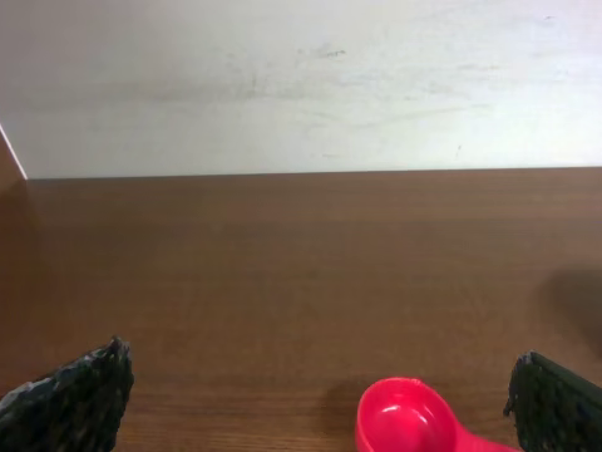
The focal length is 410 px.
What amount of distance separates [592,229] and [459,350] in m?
0.254

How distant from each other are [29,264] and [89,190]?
0.653ft

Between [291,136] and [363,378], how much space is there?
1.349 feet

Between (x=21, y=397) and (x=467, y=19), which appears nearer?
(x=21, y=397)

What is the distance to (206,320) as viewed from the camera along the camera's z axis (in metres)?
0.361

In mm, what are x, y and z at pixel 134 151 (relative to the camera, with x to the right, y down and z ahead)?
(-263, -118, 664)

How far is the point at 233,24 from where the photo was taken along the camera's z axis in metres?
0.552

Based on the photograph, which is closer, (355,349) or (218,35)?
(355,349)

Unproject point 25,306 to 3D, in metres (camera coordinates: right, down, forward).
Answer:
(-0.261, 0.077, 0.402)

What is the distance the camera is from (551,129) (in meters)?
0.557

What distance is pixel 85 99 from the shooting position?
634 millimetres

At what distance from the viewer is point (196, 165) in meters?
0.661

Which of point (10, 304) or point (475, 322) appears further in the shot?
point (10, 304)

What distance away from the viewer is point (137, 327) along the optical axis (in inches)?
14.24

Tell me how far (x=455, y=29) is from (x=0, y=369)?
0.599 m

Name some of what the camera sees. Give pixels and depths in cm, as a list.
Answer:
- orange-red scoop (409, 416): 24.7 cm

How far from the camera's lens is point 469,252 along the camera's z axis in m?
0.409

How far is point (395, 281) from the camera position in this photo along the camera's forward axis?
0.382m
